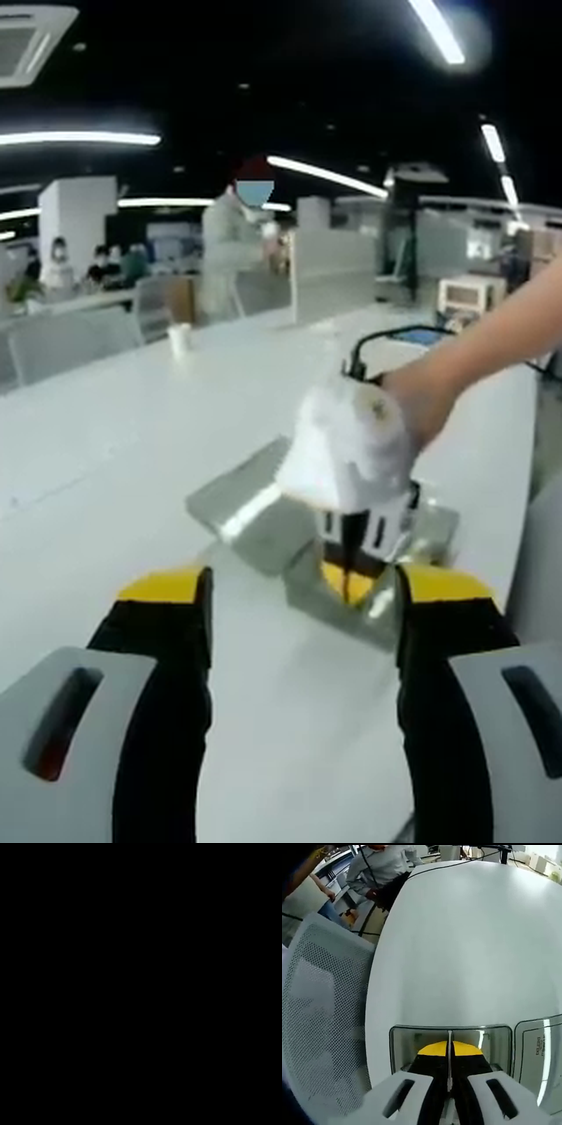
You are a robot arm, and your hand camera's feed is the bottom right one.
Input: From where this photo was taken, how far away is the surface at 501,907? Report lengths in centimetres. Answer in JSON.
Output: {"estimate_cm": 17.1}
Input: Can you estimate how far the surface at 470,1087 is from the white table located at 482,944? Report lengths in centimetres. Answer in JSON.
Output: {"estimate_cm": 17.4}
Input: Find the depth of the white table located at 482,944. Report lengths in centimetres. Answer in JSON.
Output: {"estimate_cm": 15.7}
